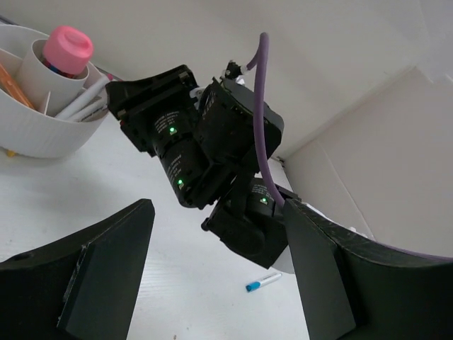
the depth at the pen at (x=7, y=81)?
The camera is 30.2 centimeters from the pen at (x=7, y=81).
Say whether the pen at (x=7, y=81) is left of the gripper.
Yes
